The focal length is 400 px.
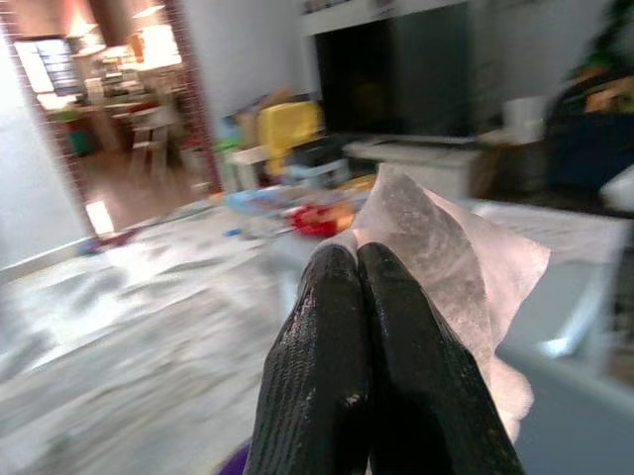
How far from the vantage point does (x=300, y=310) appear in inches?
2.72

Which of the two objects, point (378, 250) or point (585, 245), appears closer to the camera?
point (378, 250)

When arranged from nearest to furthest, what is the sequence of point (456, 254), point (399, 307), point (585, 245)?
point (399, 307) < point (456, 254) < point (585, 245)

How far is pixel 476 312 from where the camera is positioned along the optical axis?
0.11 metres

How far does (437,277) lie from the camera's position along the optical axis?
0.11 m

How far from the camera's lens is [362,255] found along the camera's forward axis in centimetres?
8.8

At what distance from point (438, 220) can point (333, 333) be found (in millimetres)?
64

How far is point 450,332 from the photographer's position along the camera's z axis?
0.212 feet

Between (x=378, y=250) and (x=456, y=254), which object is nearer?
(x=378, y=250)

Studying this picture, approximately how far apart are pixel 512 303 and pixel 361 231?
0.06 m

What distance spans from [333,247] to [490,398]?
4.4 cm

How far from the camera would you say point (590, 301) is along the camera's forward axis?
73.8 centimetres

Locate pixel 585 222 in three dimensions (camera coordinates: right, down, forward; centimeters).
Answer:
(62.2, -2.5, 92.4)

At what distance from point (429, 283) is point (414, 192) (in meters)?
0.03

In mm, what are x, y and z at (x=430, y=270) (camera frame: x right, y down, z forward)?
(31, 10, 109)

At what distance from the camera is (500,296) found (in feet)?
0.39

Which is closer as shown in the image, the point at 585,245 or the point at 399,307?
the point at 399,307

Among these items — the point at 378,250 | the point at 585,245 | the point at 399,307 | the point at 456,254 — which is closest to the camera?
the point at 399,307

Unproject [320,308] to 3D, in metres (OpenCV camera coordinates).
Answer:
(0.001, 0.012, 0.065)

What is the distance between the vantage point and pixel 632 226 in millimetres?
1089

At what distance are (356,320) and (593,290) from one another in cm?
86.7

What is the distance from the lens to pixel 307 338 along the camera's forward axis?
6.1cm
